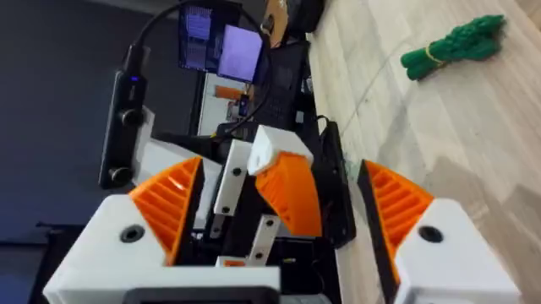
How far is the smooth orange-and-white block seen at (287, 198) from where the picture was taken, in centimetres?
approx. 20.4 cm
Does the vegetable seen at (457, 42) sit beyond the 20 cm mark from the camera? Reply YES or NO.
YES
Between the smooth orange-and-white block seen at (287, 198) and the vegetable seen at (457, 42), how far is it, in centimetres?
approx. 19.1 cm
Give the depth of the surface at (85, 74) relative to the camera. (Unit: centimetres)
approx. 219.4 cm
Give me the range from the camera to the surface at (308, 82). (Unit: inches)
approx. 29.2 in
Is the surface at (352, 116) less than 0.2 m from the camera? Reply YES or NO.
NO
